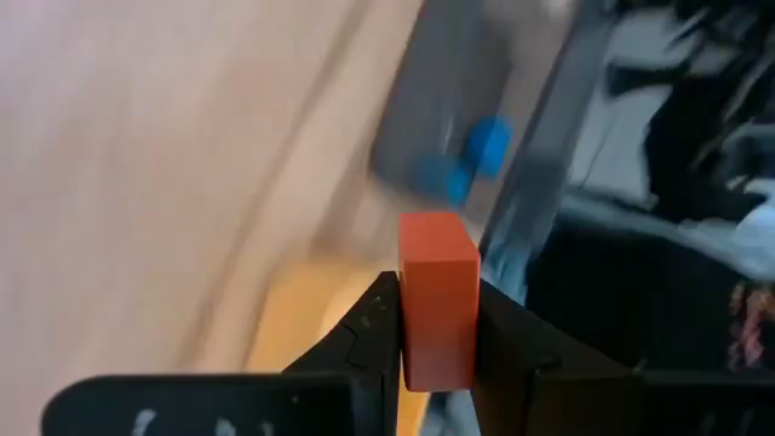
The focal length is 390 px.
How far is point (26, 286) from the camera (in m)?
0.16
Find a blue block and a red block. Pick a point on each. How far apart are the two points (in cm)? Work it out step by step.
Blue block: pixel (488, 137), depth ≈ 32.7 cm
Red block: pixel (437, 248), depth ≈ 8.2 cm
Gap across the image ≈ 10.5 cm
Depth gap = 32.7 − 8.2 = 24.5 cm
Distance = √(gap across the image² + depth gap²) = √(10.5² + 24.5²) = 26.7 cm
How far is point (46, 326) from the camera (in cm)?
17.0
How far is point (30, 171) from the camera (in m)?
0.16
